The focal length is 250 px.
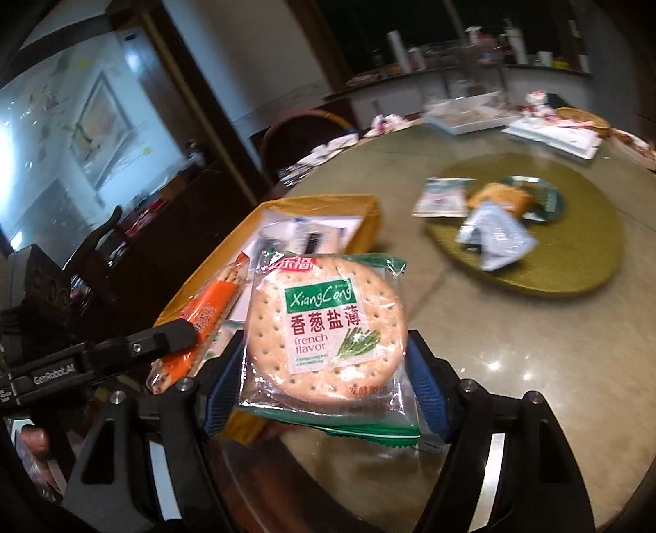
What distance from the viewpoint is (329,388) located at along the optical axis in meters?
0.090

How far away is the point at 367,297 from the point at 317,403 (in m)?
0.050

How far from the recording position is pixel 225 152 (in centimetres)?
142.9

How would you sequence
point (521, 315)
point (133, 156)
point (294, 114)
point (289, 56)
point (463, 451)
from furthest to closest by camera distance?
point (294, 114) → point (289, 56) → point (133, 156) → point (521, 315) → point (463, 451)

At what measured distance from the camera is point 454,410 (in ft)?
0.207

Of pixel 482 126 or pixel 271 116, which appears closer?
pixel 482 126

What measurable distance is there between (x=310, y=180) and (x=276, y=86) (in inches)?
48.62

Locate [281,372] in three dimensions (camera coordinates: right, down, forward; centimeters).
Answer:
(-1.7, 4.0, 9.3)

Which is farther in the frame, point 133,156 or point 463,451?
point 133,156

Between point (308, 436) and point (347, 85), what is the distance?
5.422ft

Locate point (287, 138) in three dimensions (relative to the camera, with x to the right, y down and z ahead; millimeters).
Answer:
(-266, -908, 1559)

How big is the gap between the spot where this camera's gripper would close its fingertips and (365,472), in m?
0.139

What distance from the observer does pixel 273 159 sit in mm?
1692

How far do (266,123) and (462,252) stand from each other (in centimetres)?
171.0

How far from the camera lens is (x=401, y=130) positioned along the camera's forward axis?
63.1 cm

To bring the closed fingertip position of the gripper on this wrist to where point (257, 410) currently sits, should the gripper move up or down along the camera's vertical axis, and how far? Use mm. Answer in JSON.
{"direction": "down", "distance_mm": 20}

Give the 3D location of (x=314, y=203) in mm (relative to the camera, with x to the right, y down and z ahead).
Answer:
(-16, -99, 367)

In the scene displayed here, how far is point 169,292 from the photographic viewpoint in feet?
3.071

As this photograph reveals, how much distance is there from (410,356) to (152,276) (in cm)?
106.9

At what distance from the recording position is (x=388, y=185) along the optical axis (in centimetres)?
44.6

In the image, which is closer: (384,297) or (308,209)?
(384,297)

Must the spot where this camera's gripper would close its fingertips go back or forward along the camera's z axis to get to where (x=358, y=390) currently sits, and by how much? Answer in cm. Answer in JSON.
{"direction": "back", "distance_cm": 4.0}

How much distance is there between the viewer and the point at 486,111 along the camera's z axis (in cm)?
41.8

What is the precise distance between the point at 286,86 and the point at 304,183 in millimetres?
1212

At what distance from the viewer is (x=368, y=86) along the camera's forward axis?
1210mm

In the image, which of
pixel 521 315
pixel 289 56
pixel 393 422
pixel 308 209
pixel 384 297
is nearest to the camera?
pixel 393 422

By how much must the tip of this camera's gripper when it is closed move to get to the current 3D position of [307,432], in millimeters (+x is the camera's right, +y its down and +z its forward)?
(-18, 114, 68)
